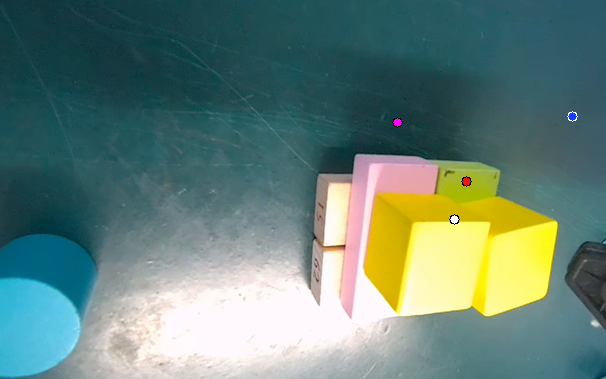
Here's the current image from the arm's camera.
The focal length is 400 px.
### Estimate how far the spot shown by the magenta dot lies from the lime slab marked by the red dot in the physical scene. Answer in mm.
38

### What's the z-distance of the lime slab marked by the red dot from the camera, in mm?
151

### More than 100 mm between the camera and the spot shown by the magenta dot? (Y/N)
Y

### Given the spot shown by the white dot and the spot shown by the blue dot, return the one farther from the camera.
spot shown by the blue dot

